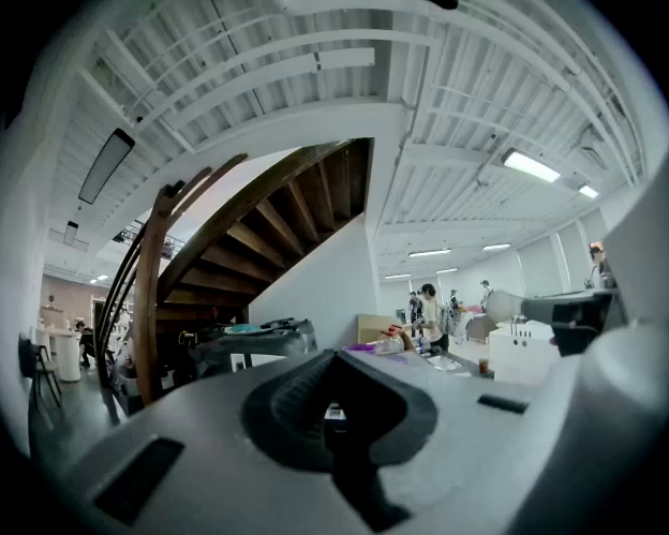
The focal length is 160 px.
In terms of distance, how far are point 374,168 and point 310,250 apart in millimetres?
1255

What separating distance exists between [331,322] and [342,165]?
1.741 meters

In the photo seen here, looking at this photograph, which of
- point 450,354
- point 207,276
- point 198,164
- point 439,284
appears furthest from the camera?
point 439,284

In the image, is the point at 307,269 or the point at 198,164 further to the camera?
the point at 307,269

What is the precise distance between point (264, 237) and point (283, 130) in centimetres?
93.7

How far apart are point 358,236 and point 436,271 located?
4.271 meters

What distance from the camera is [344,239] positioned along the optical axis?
7.252ft

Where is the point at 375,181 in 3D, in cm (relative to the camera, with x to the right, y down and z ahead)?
(40.7, -85.1, 147.2)

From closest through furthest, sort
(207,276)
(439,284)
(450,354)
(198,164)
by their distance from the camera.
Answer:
(198,164), (207,276), (450,354), (439,284)

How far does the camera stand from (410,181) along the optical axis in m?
1.792

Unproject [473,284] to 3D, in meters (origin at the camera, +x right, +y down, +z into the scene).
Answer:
(4.490, 0.537, 4.284)

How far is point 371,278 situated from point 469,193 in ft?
6.700

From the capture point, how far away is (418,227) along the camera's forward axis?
282.2cm

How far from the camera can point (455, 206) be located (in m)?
2.315

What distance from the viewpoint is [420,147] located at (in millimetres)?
1214

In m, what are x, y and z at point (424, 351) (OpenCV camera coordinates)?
(1.045, 0.974, 1.620)

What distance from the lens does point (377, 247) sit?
12.473ft

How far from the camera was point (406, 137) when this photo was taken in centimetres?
95.9

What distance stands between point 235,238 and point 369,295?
165.0 cm

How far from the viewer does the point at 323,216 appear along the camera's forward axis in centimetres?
178.1

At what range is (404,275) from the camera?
510.8 cm

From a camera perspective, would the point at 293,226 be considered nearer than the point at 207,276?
No

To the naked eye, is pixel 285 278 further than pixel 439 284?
No
